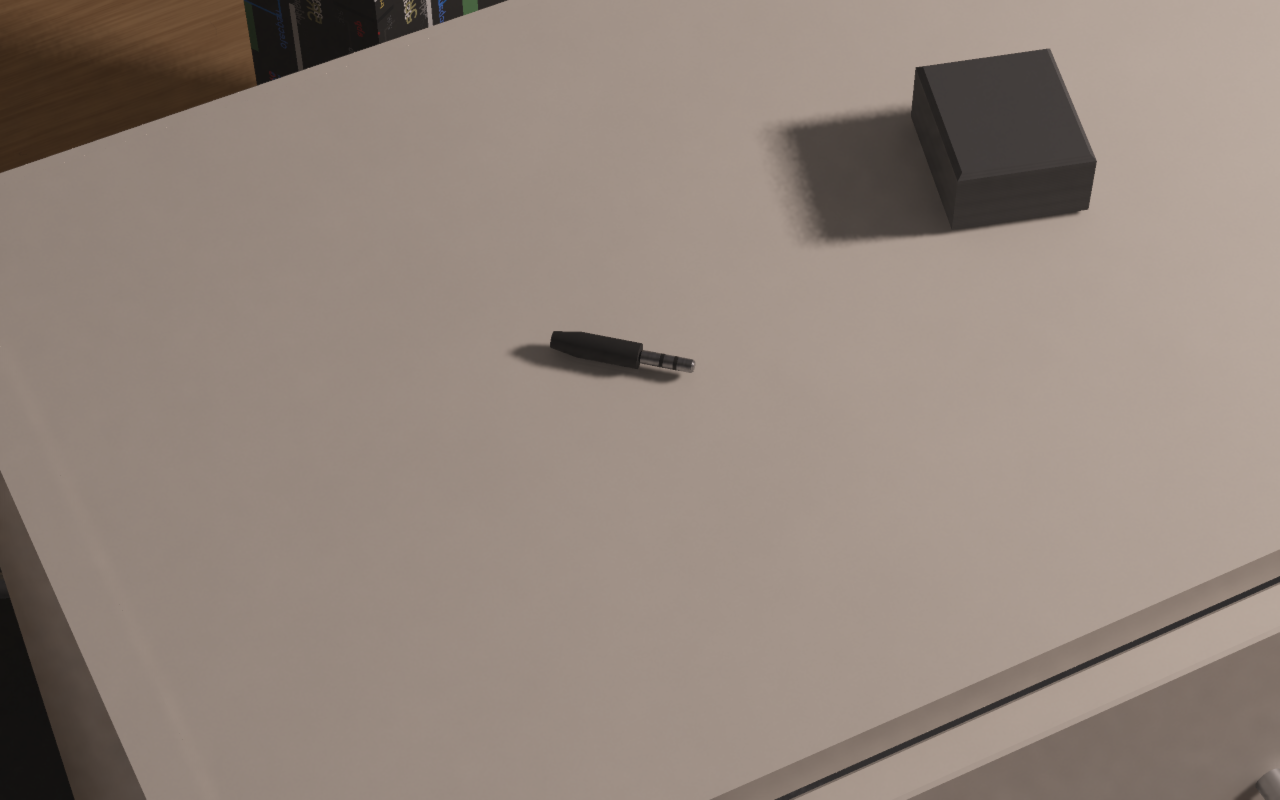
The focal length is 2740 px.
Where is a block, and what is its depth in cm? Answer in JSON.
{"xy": [1002, 138], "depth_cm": 70.5}
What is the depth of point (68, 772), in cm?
91.4
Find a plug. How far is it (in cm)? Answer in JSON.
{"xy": [615, 351], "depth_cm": 68.0}
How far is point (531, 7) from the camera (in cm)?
76.8
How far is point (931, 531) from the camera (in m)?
0.652
